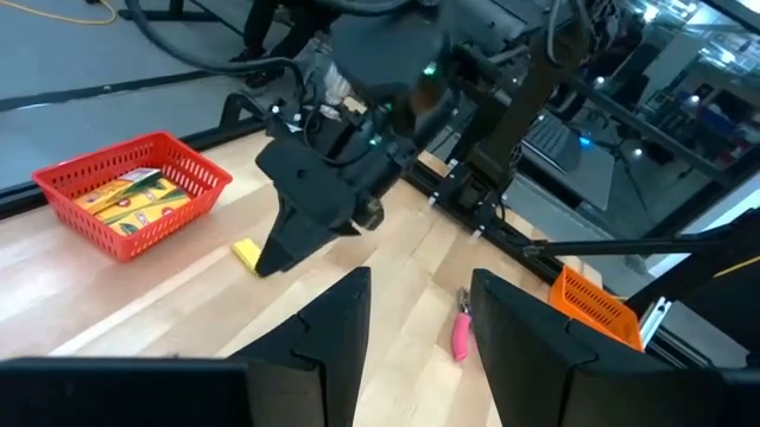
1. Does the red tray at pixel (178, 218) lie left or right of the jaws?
left
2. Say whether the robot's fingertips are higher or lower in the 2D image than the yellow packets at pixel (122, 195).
lower
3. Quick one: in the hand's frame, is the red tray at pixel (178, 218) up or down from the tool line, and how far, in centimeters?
9 down
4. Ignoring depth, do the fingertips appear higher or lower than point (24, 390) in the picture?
higher
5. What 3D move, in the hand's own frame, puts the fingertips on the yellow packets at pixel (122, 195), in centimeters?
29 to the left; 6 down; 30 forward
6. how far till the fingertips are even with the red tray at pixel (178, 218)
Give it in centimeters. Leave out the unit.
30
